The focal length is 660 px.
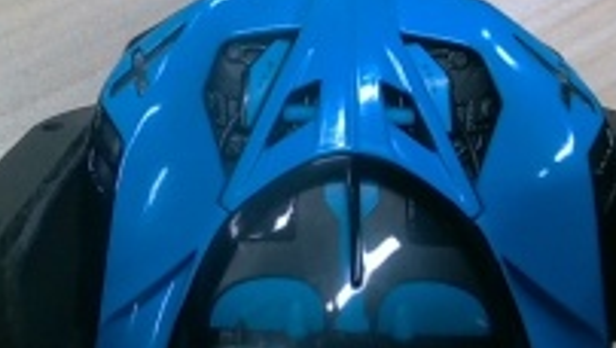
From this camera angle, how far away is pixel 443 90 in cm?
7.7

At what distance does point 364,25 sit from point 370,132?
14 mm

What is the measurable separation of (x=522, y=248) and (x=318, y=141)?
0.025 meters

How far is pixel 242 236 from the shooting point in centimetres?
7.4

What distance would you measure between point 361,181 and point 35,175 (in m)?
0.037

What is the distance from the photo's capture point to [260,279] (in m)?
0.073

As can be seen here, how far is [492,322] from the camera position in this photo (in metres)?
0.073

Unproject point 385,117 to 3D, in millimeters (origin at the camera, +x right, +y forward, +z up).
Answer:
(9, 75, 6)

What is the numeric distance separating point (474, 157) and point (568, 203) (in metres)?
0.011

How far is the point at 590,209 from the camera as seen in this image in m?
0.075

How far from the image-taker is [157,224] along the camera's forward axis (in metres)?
0.075

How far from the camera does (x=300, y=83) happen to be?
0.076 metres

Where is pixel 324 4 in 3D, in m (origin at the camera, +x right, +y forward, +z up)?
(0.002, 0.079, 0.021)

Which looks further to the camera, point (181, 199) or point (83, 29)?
point (83, 29)

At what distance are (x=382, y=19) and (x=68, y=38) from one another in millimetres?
68

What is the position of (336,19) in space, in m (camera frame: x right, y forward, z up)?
(0.003, 0.079, 0.019)

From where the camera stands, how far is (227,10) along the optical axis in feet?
0.263

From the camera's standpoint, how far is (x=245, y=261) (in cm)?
7.3

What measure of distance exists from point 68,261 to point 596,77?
0.337ft

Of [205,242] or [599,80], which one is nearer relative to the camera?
[205,242]

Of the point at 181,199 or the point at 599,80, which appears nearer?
the point at 181,199
